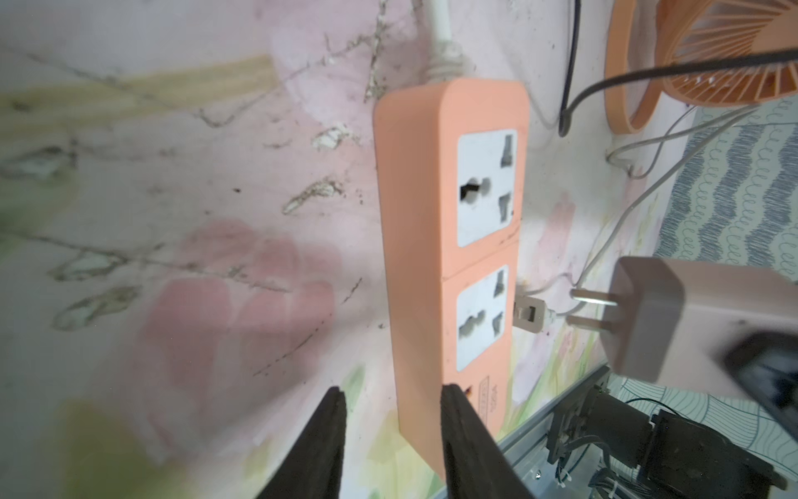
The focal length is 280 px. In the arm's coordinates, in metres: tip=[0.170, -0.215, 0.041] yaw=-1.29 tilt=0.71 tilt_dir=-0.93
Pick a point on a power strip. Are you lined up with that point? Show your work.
Power strip: pixel (415, 225)
Going straight down, the gripper lands at: (352, 361)
Error right in the picture ≈ 0.014 m
Error up in the picture ≈ 0.055 m
Picture right, in the arm's axes = (cos(yaw), sin(yaw)) = (cos(-1.29), sin(-1.29)) = (0.277, -0.961)
Picture up, in the arm's axes = (-sin(yaw), cos(yaw)) = (0.961, 0.277)
Move = error right × picture right + error up × picture up = 0.014 × (0.277, -0.961) + 0.055 × (0.961, 0.277) = (0.057, 0.002) m
New position = tip + move = (0.170, -0.215) + (0.057, 0.002) = (0.227, -0.213) m
Length of the move = √(0.057² + 0.002²) = 0.057 m
Lined up (within 0.02 m)? 0.057 ≥ 0.02, so no
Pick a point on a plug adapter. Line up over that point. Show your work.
Plug adapter: pixel (674, 320)
Going straight down, the gripper lands at: (352, 361)
Error right in the picture ≈ 0.076 m
Error up in the picture ≈ 0.026 m
Picture right, in the arm's axes = (cos(yaw), sin(yaw)) = (cos(-1.29), sin(-1.29)) = (0.277, -0.961)
Picture up, in the arm's axes = (-sin(yaw), cos(yaw)) = (0.961, 0.277)
Move = error right × picture right + error up × picture up = 0.076 × (0.277, -0.961) + 0.026 × (0.961, 0.277) = (0.046, -0.066) m
New position = tip + move = (0.170, -0.215) + (0.046, -0.066) = (0.216, -0.281) m
Length of the move = √(0.046² + (-0.066)²) = 0.080 m
Lined up already (within 0.02 m)? 0.080 ≥ 0.02, so no
